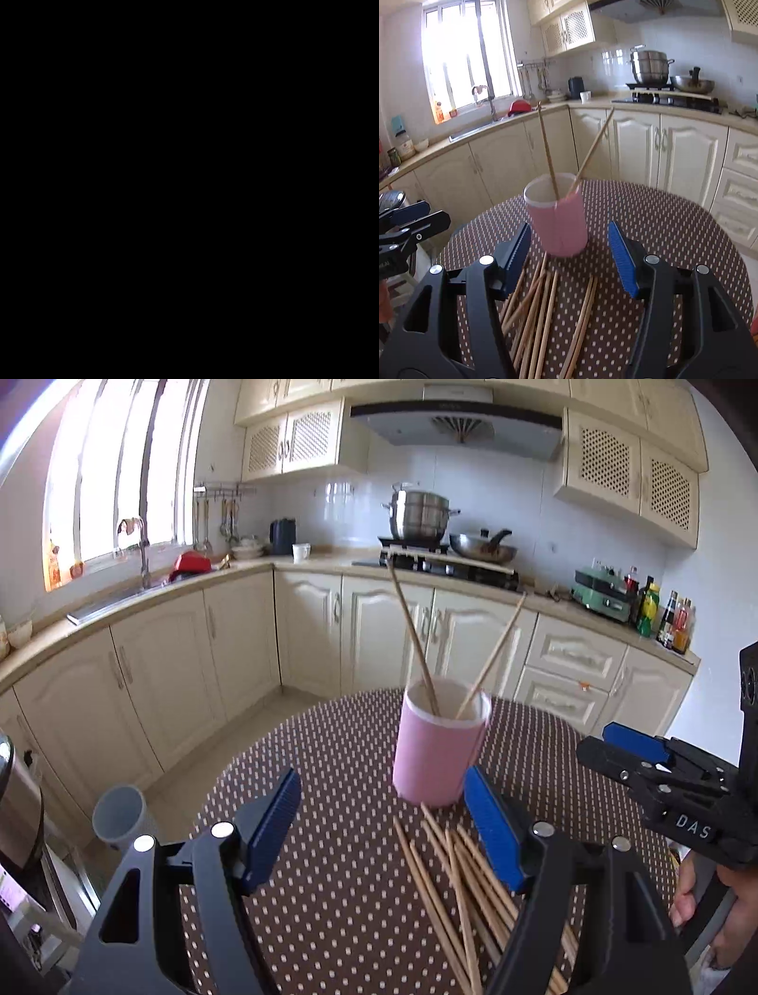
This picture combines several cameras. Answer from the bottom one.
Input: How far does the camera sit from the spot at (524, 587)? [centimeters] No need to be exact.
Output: around 115 centimeters
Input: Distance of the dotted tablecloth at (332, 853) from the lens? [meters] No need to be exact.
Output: around 0.23 meters
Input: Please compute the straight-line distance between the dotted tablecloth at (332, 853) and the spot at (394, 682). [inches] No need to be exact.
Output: around 44 inches
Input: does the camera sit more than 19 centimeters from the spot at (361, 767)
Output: yes
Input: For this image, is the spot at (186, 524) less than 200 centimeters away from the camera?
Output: yes
